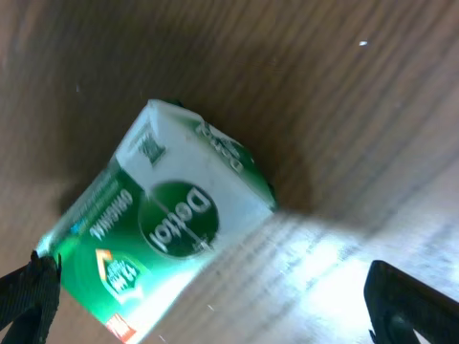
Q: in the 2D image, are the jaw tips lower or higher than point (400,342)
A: higher
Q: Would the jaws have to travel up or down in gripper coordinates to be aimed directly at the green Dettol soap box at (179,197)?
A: up
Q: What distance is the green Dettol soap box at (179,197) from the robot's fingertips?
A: 2.9 centimeters
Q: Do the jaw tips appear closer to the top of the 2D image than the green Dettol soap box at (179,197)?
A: no
